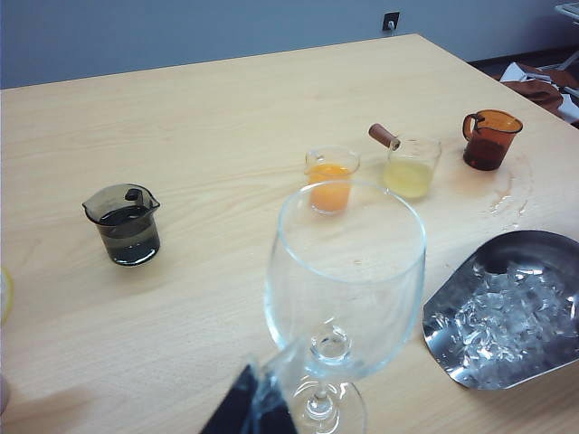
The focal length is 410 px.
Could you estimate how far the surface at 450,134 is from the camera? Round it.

24 inches

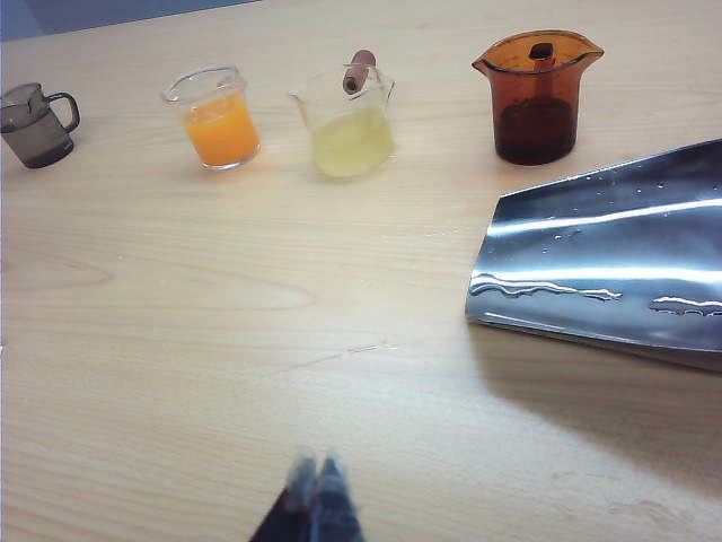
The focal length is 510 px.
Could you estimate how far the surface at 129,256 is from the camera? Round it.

14 inches

